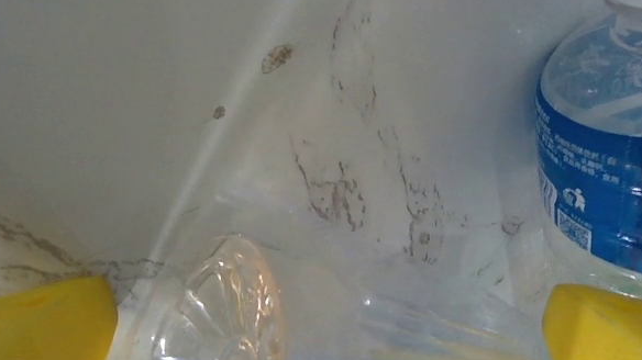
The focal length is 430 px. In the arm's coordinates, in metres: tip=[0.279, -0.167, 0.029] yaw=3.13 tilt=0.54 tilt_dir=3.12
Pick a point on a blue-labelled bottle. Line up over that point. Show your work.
Blue-labelled bottle: at (610, 181)
Where the gripper would land: (288, 250)
Gap right in the image ≈ 0.067 m
Gap up in the image ≈ 0.020 m
Image right, in the arm's axes = (cos(yaw), sin(yaw)) = (cos(3.13), sin(3.13)) = (-1.000, 0.012)
Image up, in the arm's axes = (-sin(yaw), cos(yaw)) = (-0.012, -1.000)
Move = gap right × image right + gap up × image up = 0.067 × (-1.000, 0.012) + 0.020 × (-0.012, -1.000) = (-0.067, -0.019) m
Target = tip + move = (0.279, -0.167) + (-0.067, -0.019) = (0.212, -0.186) m
Distance to move = √((-0.067)² + (-0.019)²) = 0.070 m
Lined up already (within 0.02 m)? 0.070 ≥ 0.02, so no
